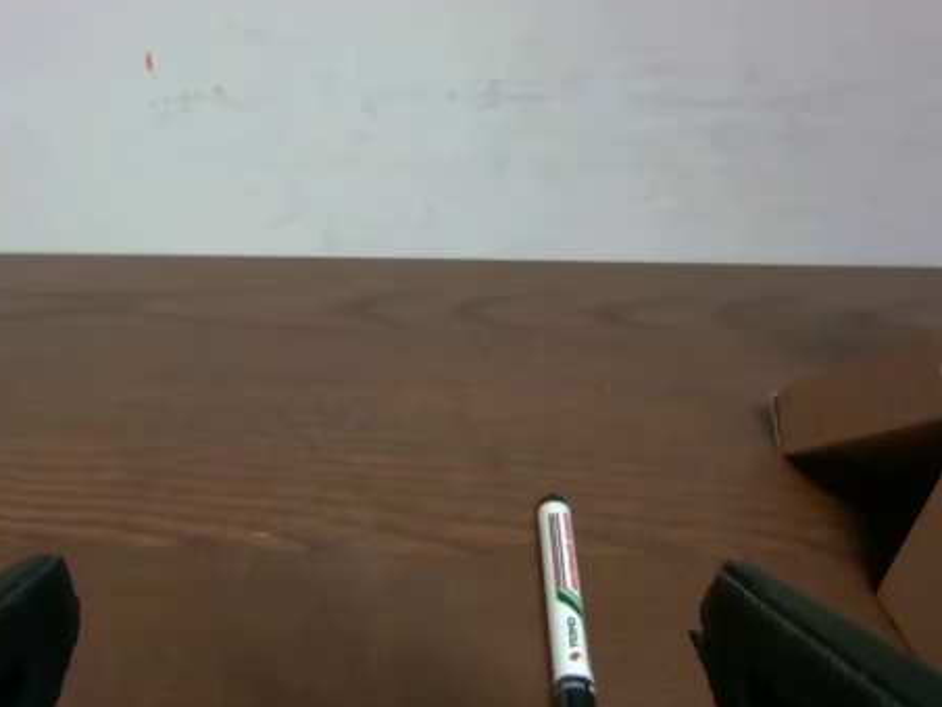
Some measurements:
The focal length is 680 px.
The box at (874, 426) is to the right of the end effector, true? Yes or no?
yes
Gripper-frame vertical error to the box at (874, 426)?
Down by 0.088 m.
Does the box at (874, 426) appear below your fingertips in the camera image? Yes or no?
No.
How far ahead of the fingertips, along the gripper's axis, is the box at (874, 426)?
About 0.186 m.
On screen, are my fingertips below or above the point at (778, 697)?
Above.
